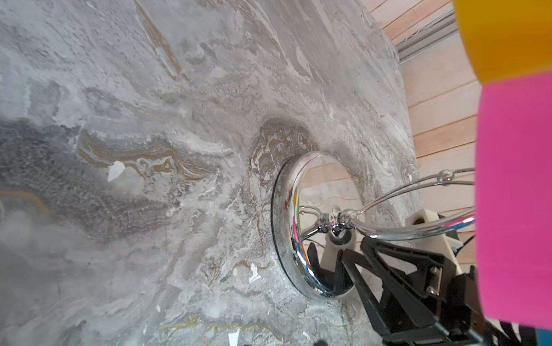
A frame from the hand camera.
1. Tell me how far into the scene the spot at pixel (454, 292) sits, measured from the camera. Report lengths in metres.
Looks like 0.219 metres.
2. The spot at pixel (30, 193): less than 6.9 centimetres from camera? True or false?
false
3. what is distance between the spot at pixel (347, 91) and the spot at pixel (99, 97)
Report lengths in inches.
About 13.4 inches, straight-line.
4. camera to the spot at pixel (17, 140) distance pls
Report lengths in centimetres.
Roughly 13.2 centimetres from the viewpoint.
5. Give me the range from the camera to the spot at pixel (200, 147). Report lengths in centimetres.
I'd say 20.3 centimetres.
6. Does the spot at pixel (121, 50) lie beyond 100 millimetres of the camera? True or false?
true
